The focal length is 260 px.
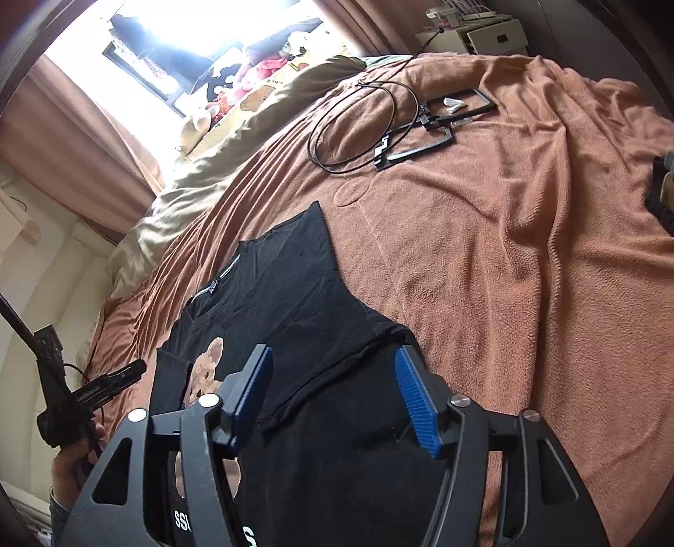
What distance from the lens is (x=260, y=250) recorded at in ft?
1.236

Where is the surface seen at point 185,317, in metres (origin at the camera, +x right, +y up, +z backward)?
(-0.272, -0.061, -0.435)

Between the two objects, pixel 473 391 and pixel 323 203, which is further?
pixel 323 203

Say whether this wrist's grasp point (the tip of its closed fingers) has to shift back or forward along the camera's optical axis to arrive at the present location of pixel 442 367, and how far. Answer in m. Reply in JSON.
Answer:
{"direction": "forward", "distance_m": 0.039}

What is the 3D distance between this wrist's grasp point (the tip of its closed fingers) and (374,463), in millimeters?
94

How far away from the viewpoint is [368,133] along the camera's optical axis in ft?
1.174

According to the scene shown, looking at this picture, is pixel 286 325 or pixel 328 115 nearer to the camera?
pixel 286 325

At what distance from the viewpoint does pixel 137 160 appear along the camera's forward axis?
0.897 m

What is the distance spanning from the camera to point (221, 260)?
453 mm

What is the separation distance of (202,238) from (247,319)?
0.328 m

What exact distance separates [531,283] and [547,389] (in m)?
0.071

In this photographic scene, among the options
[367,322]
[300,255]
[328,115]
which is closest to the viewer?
[367,322]

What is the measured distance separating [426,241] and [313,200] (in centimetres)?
19.9

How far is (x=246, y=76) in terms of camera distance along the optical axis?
39.38 inches

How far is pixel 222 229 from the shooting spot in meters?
0.486

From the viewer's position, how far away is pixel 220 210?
526 mm

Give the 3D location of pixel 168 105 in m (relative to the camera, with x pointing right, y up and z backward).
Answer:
(-1.076, 1.161, -1.192)

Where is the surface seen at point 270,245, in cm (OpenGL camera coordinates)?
(-9.1, 5.6, -37.1)

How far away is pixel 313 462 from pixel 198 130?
4.704 ft

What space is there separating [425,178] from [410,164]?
42 millimetres

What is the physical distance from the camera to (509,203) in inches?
6.89

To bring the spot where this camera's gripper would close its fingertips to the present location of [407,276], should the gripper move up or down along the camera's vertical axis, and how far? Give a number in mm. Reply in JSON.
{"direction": "up", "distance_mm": 43}

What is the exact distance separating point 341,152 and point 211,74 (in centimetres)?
143.6

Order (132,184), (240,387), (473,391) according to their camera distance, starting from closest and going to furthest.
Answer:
(240,387), (473,391), (132,184)

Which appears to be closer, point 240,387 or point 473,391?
point 240,387

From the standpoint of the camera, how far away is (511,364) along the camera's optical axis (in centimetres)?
13.3

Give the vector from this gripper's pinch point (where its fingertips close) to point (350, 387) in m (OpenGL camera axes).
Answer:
(0.011, -0.043, -0.066)
